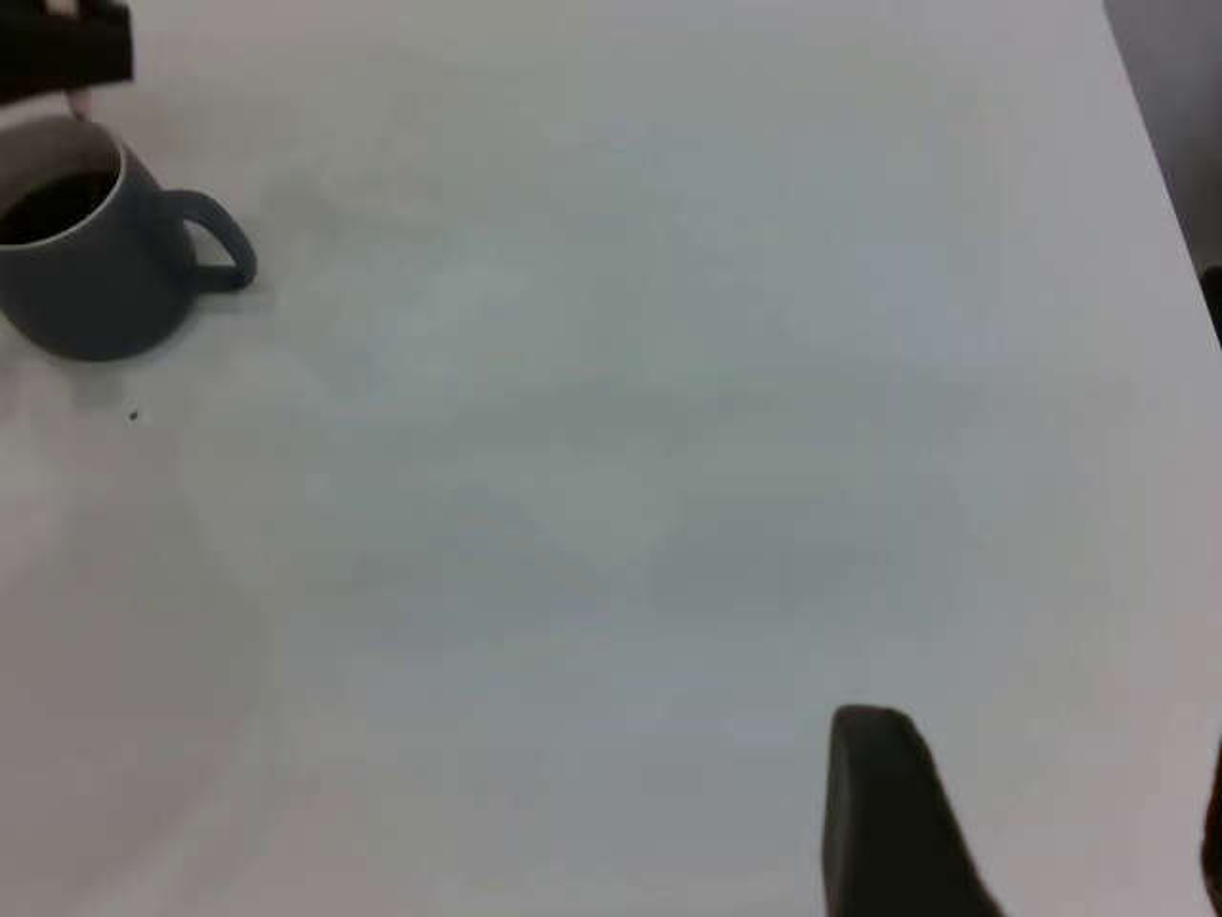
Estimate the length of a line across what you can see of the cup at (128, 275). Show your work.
True size ≈ 10.2 cm
Endpoints: (128, 149), (128, 356)
Size in the image = 356 - 149 = 207 px
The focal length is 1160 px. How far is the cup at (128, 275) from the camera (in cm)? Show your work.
Distance from the camera = focal length * true size / size in the image = 1160 * 10.2 / 207 = 57.2 cm
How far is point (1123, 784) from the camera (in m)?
0.460
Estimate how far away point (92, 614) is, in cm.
51.1
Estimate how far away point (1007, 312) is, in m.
0.575
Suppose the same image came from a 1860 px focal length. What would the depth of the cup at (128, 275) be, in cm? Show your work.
Distance from the camera = focal length * true size / size in the image = 1860 * 10.2 / 207 = 91.7 cm
